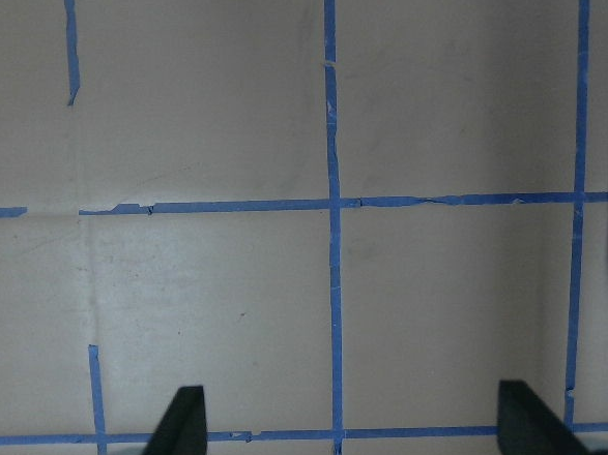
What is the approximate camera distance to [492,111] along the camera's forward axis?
1.470ft

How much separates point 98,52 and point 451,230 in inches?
14.82

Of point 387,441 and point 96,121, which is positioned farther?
point 387,441

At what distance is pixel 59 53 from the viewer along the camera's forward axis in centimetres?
45.2

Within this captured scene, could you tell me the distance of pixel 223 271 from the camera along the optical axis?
477 millimetres

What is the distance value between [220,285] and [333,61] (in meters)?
0.244

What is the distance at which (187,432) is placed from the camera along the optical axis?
0.127 meters

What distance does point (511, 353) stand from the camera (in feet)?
1.576

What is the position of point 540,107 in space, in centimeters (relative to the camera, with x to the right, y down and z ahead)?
(22.4, -11.5, 44.6)

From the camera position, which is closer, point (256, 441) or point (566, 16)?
point (566, 16)

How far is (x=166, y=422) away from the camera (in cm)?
12.3

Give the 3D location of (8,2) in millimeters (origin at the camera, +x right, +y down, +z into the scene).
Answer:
(-276, -211, 447)

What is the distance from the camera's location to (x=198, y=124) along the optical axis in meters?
0.458

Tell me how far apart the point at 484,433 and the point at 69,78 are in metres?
0.542

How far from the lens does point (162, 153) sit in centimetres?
46.3

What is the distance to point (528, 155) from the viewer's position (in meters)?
0.453

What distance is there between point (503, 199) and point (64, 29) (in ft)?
1.468

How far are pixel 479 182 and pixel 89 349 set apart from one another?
422 mm

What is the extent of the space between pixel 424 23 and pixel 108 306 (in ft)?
1.351

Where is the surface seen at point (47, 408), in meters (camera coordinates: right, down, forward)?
(-0.265, 0.187, 0.502)
